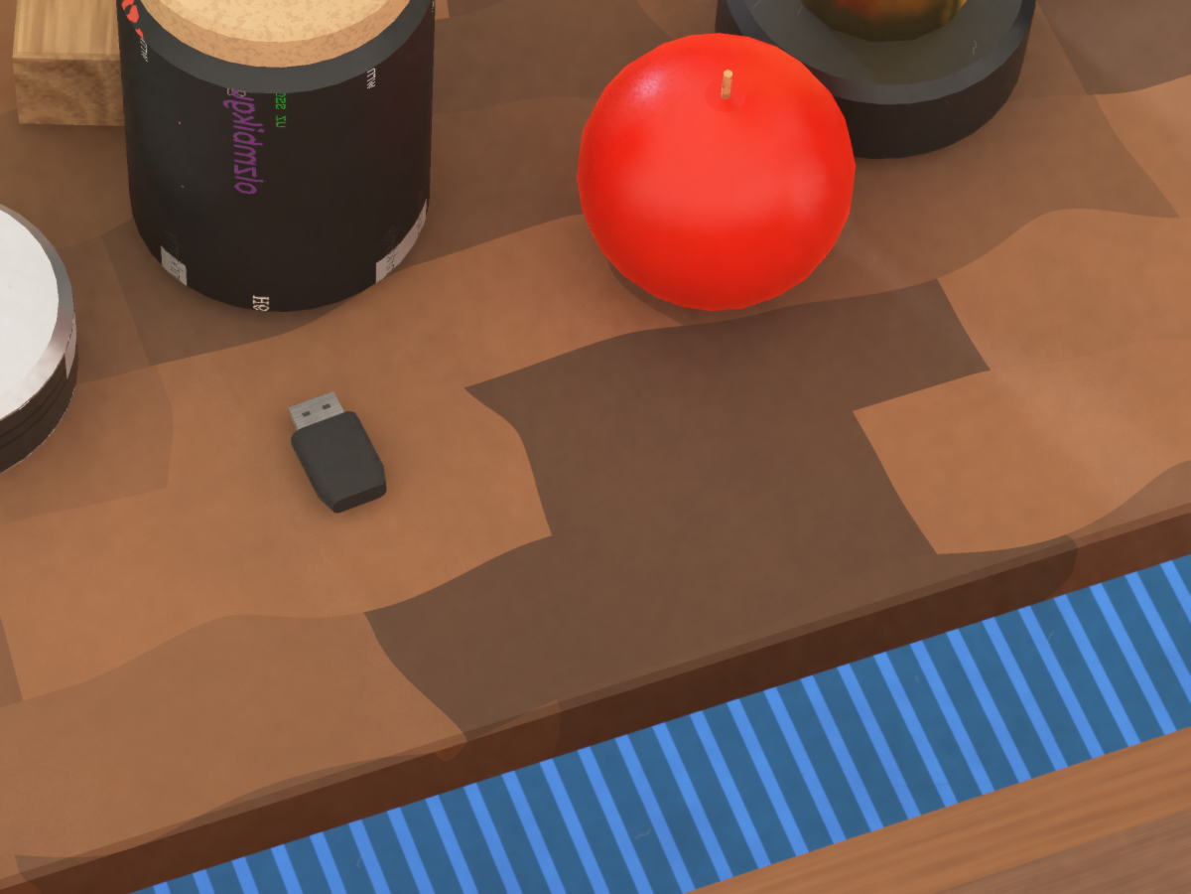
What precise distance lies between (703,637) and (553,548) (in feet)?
0.163

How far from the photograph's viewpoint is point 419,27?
1.194 metres

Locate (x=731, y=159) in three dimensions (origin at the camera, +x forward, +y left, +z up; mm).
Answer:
(1225, -38, 80)

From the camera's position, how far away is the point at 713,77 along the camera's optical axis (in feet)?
4.053

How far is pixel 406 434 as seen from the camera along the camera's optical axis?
125.4 cm

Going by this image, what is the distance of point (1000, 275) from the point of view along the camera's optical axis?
4.242ft

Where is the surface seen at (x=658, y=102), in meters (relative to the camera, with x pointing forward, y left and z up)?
(1.233, -0.018, 0.096)

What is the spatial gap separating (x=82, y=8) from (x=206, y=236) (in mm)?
90

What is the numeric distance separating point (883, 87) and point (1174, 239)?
0.324ft

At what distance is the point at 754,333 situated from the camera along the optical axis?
1278 millimetres

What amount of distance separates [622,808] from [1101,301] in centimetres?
93.5

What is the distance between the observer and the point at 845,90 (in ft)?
4.217

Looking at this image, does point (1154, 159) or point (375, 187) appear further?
point (1154, 159)

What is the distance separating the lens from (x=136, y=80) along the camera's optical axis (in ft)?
3.966

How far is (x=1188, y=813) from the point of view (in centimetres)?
105.5
